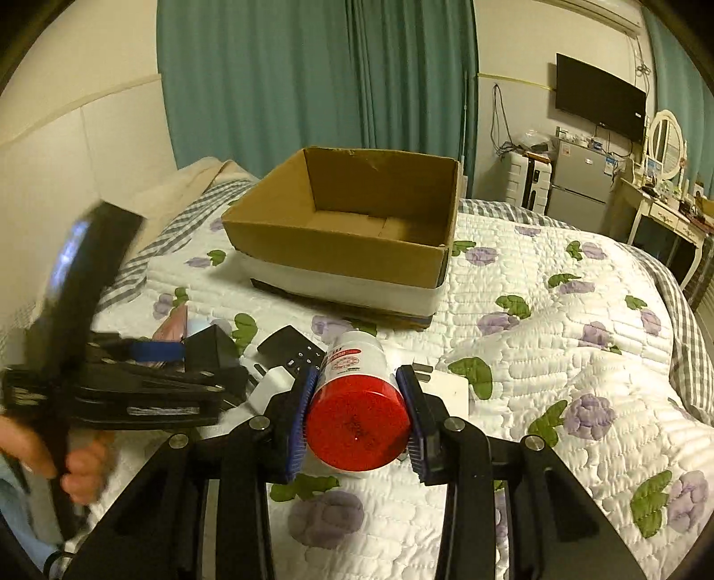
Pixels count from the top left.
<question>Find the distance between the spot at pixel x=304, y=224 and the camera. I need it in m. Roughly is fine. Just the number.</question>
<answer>0.40</answer>
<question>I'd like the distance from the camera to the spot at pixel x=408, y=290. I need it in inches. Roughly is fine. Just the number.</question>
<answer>9</answer>
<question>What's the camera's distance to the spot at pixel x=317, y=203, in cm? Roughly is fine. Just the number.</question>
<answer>41</answer>
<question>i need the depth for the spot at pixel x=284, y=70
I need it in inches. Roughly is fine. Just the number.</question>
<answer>42</answer>
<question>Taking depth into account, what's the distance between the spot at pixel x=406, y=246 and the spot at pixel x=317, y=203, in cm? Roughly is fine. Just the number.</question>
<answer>26</answer>
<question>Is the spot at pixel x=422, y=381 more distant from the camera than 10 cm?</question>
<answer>yes</answer>
